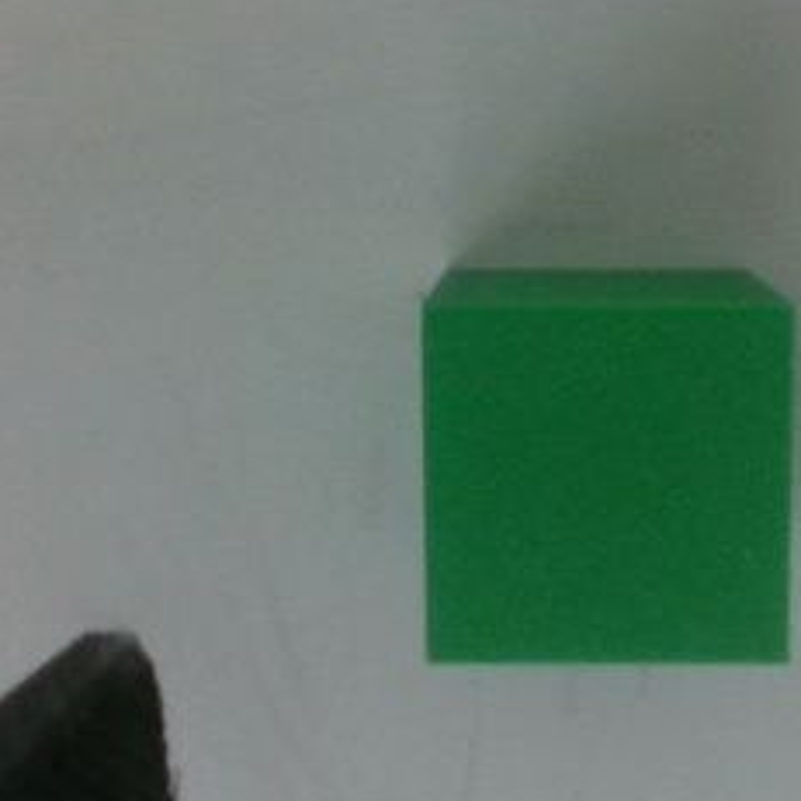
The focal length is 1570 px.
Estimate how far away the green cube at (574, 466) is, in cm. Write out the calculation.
Real size ~ 4.8 cm
Edge pixels: (424, 466), (792, 466)
Size in pixels = 792 - 424 = 368 px
Distance from the camera = focal length * real size / size in pixels = 1570 * 4.8 / 368 = 20.5 cm
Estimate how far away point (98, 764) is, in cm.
10.5
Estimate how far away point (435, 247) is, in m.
0.251
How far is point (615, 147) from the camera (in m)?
0.249
